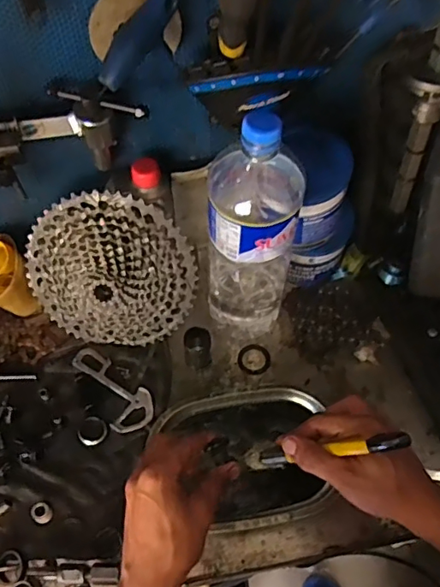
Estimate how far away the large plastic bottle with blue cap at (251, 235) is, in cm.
55.9
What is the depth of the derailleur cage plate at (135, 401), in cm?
65.1
